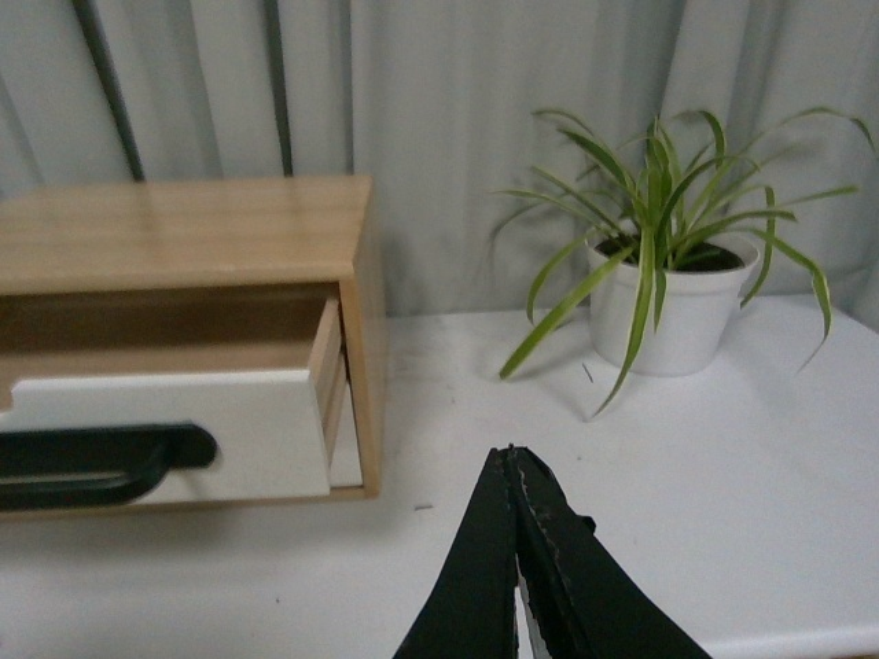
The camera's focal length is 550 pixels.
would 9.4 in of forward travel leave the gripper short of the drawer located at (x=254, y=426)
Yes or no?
No.
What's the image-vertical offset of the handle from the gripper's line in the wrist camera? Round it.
Down: 4 in.
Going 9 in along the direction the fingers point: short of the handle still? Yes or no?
No.
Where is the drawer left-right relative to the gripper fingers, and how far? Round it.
Left: 4 in.
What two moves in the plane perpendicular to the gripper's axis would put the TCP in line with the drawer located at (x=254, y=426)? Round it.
Left: 4 in; down: 4 in.
